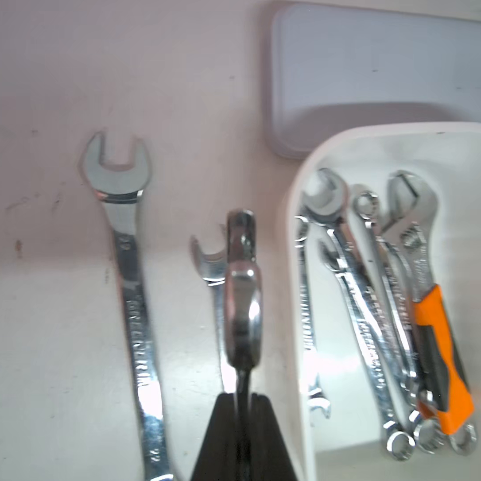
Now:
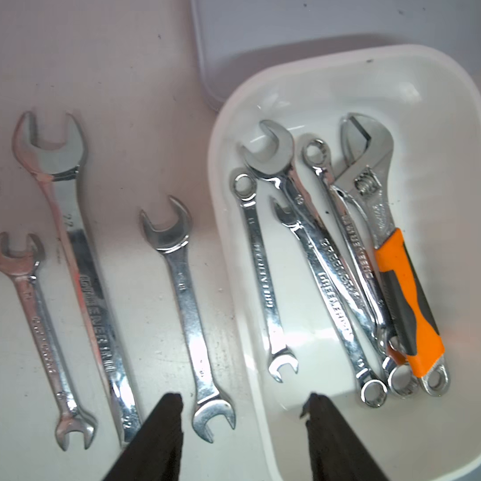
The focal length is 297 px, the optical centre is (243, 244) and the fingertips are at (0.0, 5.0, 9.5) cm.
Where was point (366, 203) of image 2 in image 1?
[409, 257]
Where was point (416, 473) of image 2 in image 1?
out of view
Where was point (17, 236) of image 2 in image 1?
[68, 252]
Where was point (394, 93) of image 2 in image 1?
[450, 160]
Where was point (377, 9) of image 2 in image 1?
[437, 81]
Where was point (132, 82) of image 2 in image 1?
[201, 116]
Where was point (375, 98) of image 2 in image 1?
[429, 162]
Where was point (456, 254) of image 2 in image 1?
out of view
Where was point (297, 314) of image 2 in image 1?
[333, 358]
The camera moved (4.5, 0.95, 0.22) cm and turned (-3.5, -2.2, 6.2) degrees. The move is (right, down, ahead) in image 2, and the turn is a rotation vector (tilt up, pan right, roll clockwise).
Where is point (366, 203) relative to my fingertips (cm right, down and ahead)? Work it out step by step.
In image 1: (409, 257)
Lens distortion: small
Without the rotation = (409, 257) rotated by (3.5, 2.2, -6.2) degrees = (424, 220)
Disparity in x = 424 - 366 = 58 px
Pixels from centre = 424 - 243 = 181 px
Depth = (focal length × move right - pixels from centre × move ahead) / disparity = (297 × 4.5 - 181 × 0.22) / 58 = (1336.5 - 39.82) / 58 = 1296.68 / 58 = 22.4 cm
Right of the camera ≈ 9.3 cm
Down from the camera ≈ -2.9 cm
From the fingertips = (right, down, depth) - fingertips = (9.3, -2.9, 22.4) - (0.0, 5.0, 9.5) = (9.3, -7.9, 12.9) cm
Between the fingers? no
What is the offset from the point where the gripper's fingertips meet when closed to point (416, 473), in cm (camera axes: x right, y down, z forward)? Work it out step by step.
In image 1: out of view, so can't triangulate
Estimated depth ≈ 19.6 cm
Right of the camera ≈ 11.5 cm
Down from the camera ≈ 14.2 cm
From the fingertips = (right, down, depth) - fingertips = (11.5, 14.2, 19.6) - (0.0, 5.0, 9.5) = (11.5, 9.2, 10.1) cm
Between the fingers? no
